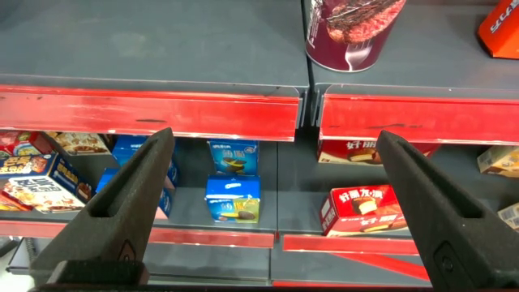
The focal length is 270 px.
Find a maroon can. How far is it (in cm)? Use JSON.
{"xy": [350, 24], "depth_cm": 18.5}
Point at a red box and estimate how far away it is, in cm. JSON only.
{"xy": [361, 210], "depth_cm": 44.8}
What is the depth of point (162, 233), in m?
0.542
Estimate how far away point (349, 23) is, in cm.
18.5
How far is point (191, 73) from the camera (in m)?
0.225
